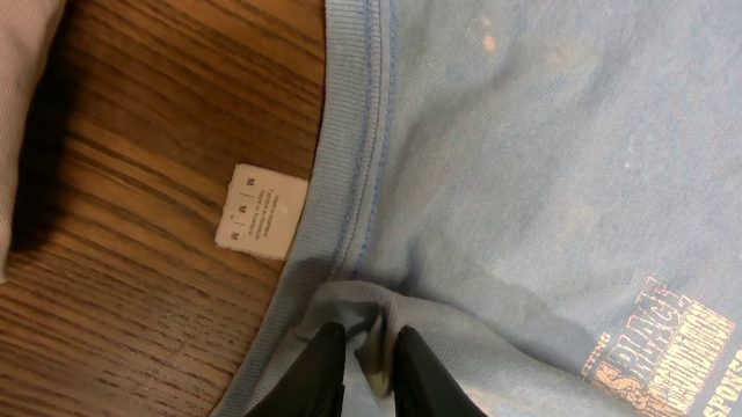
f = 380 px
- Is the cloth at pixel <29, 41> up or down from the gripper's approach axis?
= up
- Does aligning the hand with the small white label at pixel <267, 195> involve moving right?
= no
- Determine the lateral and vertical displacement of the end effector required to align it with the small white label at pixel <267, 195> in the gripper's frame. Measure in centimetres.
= left by 3.2, up by 2.4
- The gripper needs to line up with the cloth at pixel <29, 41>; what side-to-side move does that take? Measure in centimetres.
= left by 7.6
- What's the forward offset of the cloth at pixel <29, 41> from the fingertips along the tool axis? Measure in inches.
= 0.8
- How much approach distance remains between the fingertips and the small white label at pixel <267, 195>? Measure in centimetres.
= 3.7
